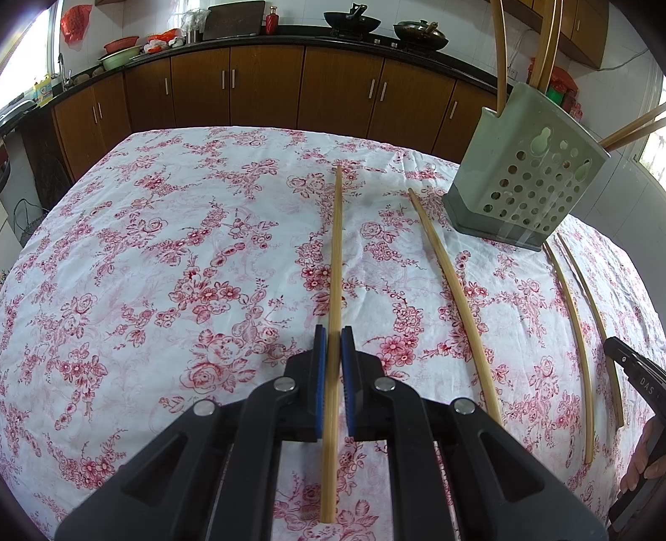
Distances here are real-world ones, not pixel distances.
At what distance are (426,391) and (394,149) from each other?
0.27 m

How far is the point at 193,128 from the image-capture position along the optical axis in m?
0.27

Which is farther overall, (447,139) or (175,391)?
(447,139)

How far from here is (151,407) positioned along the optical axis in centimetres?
8.7

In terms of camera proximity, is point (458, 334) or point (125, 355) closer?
point (125, 355)

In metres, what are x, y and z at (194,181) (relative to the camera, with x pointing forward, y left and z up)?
(0.195, 0.122, 0.078)

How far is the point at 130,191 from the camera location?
17.8cm

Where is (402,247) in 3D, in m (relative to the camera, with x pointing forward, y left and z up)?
(0.178, -0.049, 0.016)

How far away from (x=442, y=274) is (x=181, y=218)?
0.19 meters

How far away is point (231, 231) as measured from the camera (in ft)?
0.54

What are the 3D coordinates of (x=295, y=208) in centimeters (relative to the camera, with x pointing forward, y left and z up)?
(18.7, 2.8, 4.6)

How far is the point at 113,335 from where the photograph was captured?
10.2 cm

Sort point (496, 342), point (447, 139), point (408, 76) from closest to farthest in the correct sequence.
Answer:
point (496, 342), point (408, 76), point (447, 139)

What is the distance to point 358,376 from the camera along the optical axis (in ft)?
0.28

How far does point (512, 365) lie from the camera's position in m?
0.13

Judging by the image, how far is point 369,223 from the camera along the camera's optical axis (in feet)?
0.62

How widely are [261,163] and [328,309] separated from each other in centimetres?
16.3

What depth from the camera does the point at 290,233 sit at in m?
0.17

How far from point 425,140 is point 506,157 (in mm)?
1263

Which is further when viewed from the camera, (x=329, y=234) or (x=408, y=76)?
(x=408, y=76)

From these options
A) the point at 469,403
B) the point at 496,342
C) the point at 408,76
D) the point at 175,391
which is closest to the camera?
the point at 469,403

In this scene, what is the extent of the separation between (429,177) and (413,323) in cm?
18.6
